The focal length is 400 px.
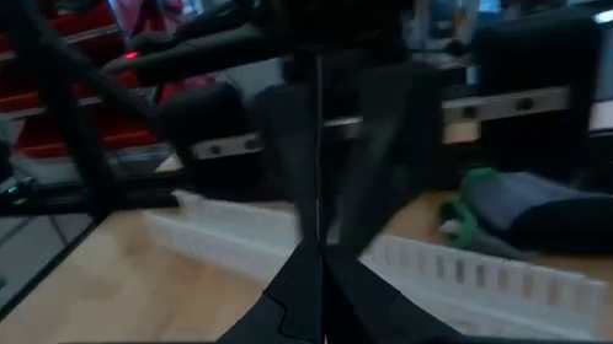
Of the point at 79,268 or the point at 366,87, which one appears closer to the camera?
the point at 366,87

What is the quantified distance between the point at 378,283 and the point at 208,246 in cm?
32.8

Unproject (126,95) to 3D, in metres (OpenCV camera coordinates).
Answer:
(-0.222, -0.095, 0.481)

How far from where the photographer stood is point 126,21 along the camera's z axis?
198.3 cm

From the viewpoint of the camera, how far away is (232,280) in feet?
1.223

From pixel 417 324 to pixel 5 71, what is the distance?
266.0 cm

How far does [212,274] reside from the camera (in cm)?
38.7

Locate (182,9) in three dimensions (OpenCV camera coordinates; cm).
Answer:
(-78.0, -102.3, 250.7)

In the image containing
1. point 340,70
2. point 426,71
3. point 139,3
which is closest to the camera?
point 426,71

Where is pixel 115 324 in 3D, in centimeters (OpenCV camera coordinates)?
(-17.7, 14.1, 35.0)

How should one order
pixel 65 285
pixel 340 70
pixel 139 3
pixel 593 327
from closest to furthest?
pixel 340 70 → pixel 593 327 → pixel 65 285 → pixel 139 3

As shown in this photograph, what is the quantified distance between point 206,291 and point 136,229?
183mm

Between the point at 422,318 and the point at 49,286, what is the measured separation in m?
0.479

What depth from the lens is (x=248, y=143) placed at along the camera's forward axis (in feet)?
0.692

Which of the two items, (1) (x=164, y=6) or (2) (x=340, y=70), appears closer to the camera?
(2) (x=340, y=70)

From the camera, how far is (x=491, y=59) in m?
0.169

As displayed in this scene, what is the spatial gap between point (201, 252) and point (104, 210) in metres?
0.231

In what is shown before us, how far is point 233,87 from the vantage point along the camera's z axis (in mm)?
207

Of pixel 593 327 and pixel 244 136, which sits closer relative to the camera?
pixel 244 136

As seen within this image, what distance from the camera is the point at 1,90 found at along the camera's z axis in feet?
6.942

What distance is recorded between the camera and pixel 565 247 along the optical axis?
1.038 feet

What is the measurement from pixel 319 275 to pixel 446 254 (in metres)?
0.231

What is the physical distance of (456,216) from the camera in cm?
35.9
